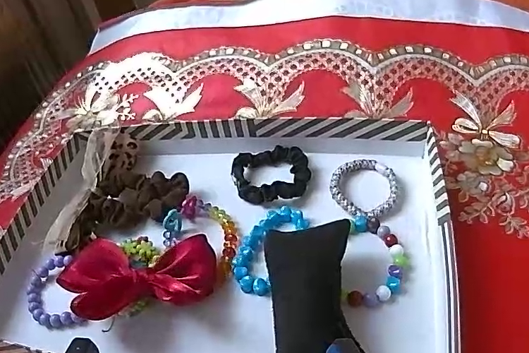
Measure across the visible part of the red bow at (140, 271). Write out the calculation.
True size ≈ 10.9 cm
Opposite edges: (61, 285), (216, 258)
Apparent size = √((216 - 61)² + (285 - 258)²) = 157 px
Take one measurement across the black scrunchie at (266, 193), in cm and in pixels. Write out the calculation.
True size ≈ 6.0 cm
Opposite edges: (234, 183), (309, 166)
Apparent size = √((309 - 234)² + (183 - 166)²) = 77 px
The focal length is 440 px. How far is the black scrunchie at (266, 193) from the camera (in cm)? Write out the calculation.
Depth = focal length · true size / apparent size = 440 · 6.0 / 77 = 34.3 cm
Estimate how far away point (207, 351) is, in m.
0.267
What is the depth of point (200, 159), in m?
0.386
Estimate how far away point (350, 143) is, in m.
0.337
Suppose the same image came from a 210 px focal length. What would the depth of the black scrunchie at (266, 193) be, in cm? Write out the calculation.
Depth = focal length · true size / apparent size = 210 · 6.0 / 77 = 16.4 cm
